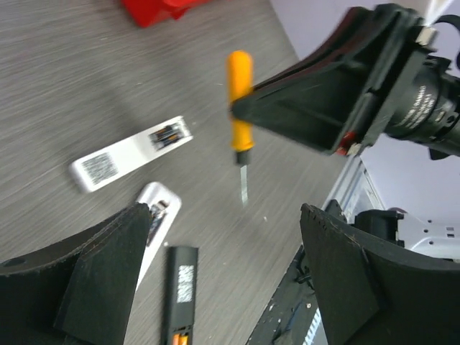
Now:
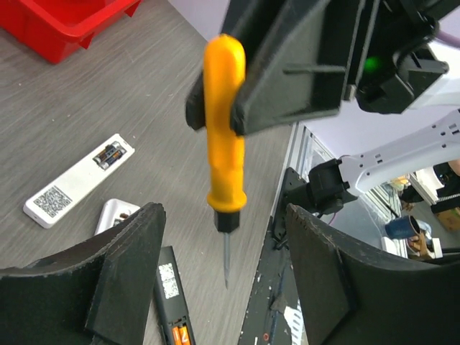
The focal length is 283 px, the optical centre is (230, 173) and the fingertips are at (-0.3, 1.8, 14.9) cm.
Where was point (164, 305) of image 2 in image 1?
[172, 309]
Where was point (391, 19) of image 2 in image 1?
out of view
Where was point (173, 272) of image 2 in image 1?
[192, 276]
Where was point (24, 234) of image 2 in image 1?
[62, 192]
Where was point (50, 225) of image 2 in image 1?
[89, 191]
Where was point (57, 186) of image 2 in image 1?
[109, 154]
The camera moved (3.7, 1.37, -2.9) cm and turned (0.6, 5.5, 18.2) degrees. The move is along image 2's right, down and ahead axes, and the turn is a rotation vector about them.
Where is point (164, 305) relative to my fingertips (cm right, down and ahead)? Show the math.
In image 1: (172, 309)
Lens distortion: small
With the camera's turn undone = (172, 309) rotated by (-0.6, -5.5, -18.2) degrees = (191, 331)
Disparity in x = 191 - 164 = 27 px
Pixels from centre = 191 - 230 = -39 px
Depth = (focal length * move right - pixels from centre * move ahead) / disparity = (283 * 3.7 - (-39) * (-2.9)) / 27 = (1047.1 - 113.1) / 27 = 934 / 27 = 34.6 cm
Right of the camera: about -8.2 cm
Down from the camera: about 16.3 cm
From the fingertips = (right, down, depth) - fingertips = (-8.2, 16.3, 34.6) - (-0.3, 1.8, 14.9) = (-7.9, 14.5, 19.7) cm
Between the fingers? no
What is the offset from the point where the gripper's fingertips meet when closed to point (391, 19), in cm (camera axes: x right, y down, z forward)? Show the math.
In image 1: out of view, so can't triangulate
Depth: about 22.3 cm
Right of the camera: about 12.8 cm
Down from the camera: about -12.3 cm
From the fingertips = (right, down, depth) - fingertips = (12.8, -12.3, 22.3) - (-0.3, 1.8, 14.9) = (13.1, -14.1, 7.4) cm
Between the fingers? no
